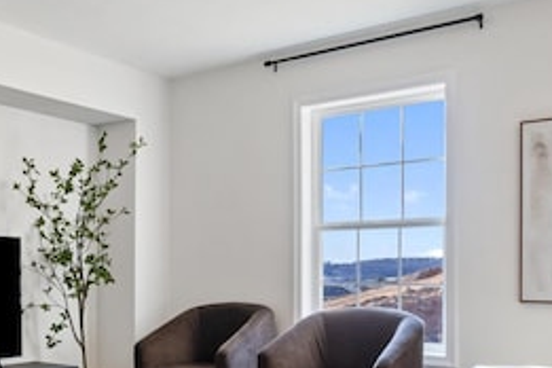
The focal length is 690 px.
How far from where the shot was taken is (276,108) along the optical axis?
4761mm

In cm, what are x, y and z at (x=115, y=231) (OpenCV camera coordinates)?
(-115, 34, 486)

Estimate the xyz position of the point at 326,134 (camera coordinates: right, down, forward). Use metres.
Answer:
(0.31, -0.30, 4.70)

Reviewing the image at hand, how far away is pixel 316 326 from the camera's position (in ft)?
13.7

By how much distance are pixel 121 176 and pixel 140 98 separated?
1.86ft

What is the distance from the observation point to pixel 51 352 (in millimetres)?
4520

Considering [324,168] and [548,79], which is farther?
[324,168]

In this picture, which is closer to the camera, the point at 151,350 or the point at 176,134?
the point at 151,350

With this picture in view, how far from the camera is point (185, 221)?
16.4ft

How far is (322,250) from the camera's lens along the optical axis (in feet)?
15.2

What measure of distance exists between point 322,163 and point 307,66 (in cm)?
62

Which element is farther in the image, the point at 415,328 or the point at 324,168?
the point at 324,168

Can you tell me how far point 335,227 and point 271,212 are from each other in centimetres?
43

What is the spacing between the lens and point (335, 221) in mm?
4604

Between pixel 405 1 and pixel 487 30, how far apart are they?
1.63 ft

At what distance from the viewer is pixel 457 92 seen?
13.6ft

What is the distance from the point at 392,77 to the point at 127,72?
5.84 feet

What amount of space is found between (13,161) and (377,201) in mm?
2334

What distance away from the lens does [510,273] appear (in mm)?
3864

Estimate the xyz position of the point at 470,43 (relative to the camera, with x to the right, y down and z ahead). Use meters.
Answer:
(1.04, -0.74, 4.15)

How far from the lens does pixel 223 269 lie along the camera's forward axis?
4.80 metres
